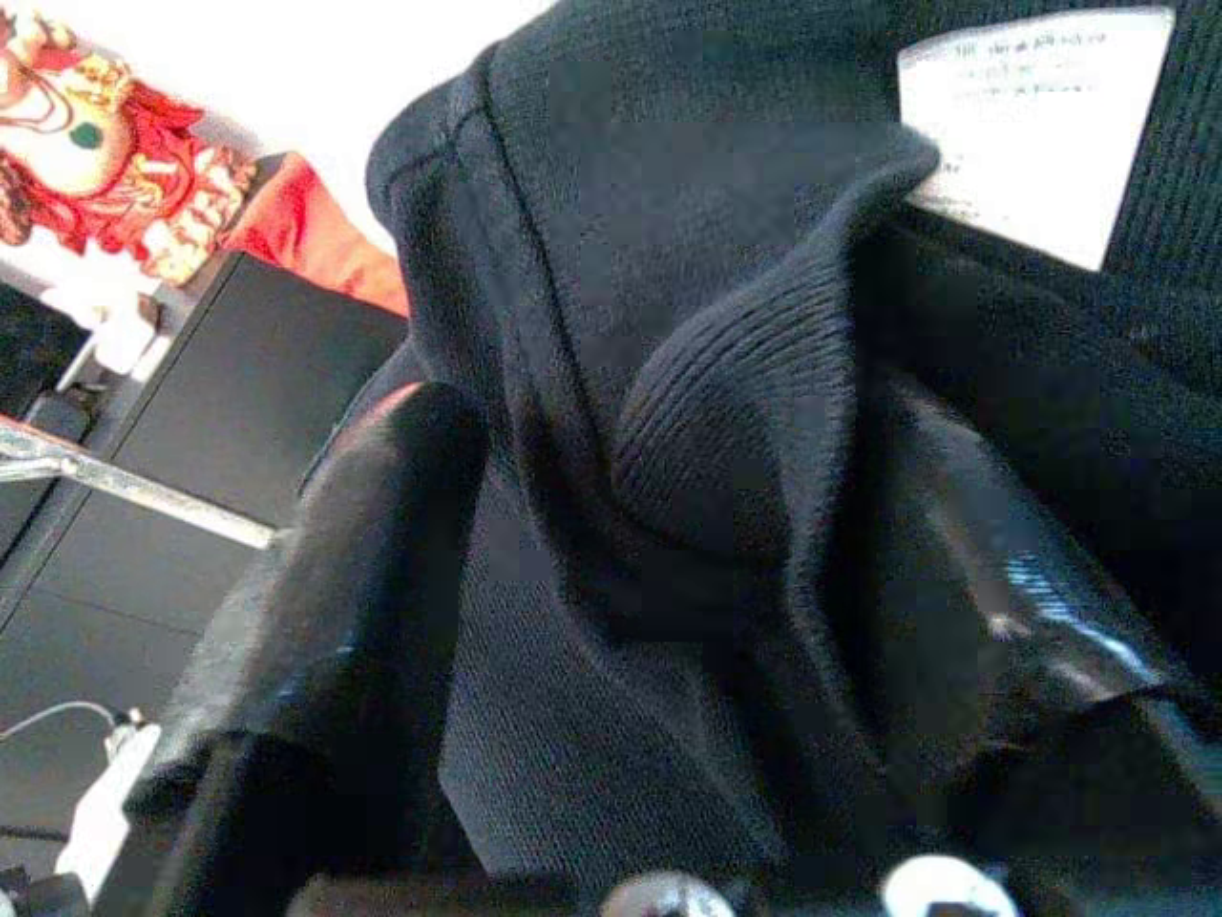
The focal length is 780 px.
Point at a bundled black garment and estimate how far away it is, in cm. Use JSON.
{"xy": [659, 256], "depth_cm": 9.7}
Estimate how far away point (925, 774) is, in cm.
6.7
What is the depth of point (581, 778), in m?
0.11
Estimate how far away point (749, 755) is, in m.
0.10
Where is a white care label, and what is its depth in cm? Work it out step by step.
Pixel: (1033, 106)
Opposite edges: (898, 70), (1138, 142)
Apparent size = sqrt((1138 - 898)**2 + (142 - 70)**2) = 251 px
Physical size ~ 2.9 cm
Depth = focal length * physical size / apparent size = 780 * 2.9 / 251 = 9.0 cm
